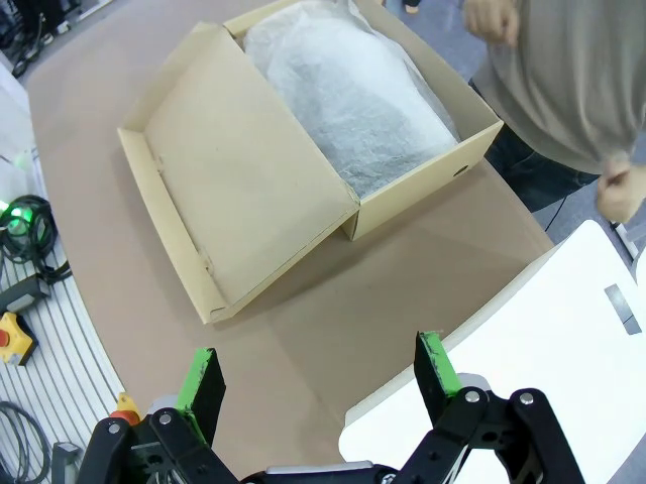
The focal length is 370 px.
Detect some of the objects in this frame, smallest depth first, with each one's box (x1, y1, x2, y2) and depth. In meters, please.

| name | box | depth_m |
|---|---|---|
| white board | [339, 221, 646, 484] | 0.408 |
| white plastic-wrapped package | [244, 0, 457, 198] | 0.413 |
| open cardboard box | [119, 0, 502, 323] | 0.416 |
| black power adapter | [0, 274, 50, 314] | 0.537 |
| coiled black cable | [0, 195, 72, 284] | 0.561 |

